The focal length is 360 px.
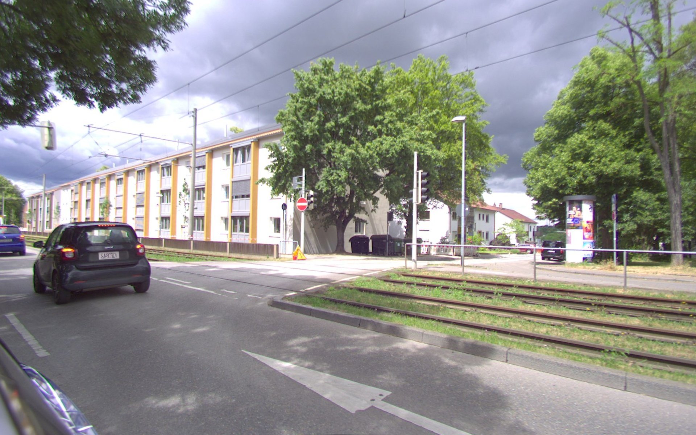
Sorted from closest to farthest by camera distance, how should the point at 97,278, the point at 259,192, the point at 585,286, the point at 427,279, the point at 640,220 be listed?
the point at 97,278, the point at 585,286, the point at 427,279, the point at 640,220, the point at 259,192

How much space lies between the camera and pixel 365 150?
19.6 m

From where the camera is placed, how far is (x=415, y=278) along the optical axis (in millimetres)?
10961

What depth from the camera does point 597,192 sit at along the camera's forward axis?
21964mm

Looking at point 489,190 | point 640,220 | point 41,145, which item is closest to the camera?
point 41,145

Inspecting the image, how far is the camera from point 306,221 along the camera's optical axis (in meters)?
25.3

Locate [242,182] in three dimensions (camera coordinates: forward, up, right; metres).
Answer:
(27.50, 2.49, -7.61)

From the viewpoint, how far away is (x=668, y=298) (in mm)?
7541

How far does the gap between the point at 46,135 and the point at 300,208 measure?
12.1m

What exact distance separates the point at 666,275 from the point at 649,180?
9.83 m

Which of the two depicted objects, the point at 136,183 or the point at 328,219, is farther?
the point at 136,183

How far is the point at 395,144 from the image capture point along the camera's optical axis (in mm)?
20711

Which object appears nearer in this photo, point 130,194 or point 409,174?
point 409,174

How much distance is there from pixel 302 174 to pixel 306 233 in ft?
19.6

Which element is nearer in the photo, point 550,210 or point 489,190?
point 550,210

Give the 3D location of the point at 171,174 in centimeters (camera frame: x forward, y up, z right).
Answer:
(3823, 429, -1811)

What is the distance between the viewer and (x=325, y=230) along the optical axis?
24.1 meters

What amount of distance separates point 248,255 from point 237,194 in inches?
420

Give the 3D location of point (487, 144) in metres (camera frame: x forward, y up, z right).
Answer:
(32.38, 6.21, 12.96)

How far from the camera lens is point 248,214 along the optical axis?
26.7 m

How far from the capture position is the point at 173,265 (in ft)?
43.8

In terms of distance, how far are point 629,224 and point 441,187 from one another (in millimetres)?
15988

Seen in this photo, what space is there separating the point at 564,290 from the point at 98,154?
81.8 ft
